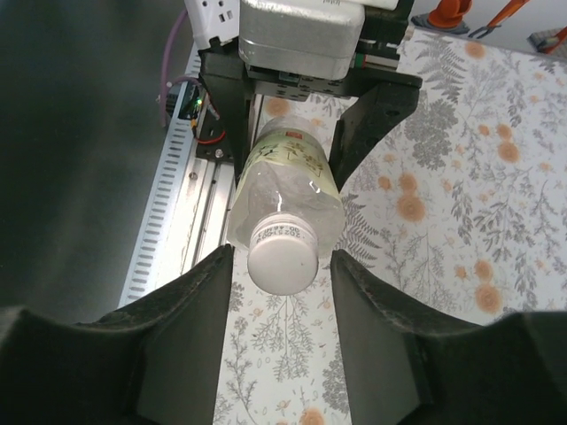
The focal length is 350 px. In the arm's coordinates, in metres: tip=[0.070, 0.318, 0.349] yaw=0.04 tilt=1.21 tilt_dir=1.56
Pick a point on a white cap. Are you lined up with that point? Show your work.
White cap: pixel (283, 257)
Going straight down, the gripper lands at: (281, 255)
Gap right in the image ≈ 0.000 m
Gap up in the image ≈ -0.003 m
Image right, in the arm's axes = (cos(yaw), sin(yaw)) = (cos(0.04), sin(0.04)) = (0.999, 0.040)
Image up, in the arm's axes = (-sin(yaw), cos(yaw)) = (-0.040, 0.999)
Move = gap right × image right + gap up × image up = 0.000 × (0.999, 0.040) + (-0.003) × (-0.040, 0.999) = (0.000, -0.003) m
Target = tip + move = (0.070, 0.318) + (0.000, -0.003) = (0.070, 0.315) m
Distance to move = √(0.000² + (-0.003)²) = 0.003 m
Lined up (within 0.02 m)? 0.003 < 0.02, so yes
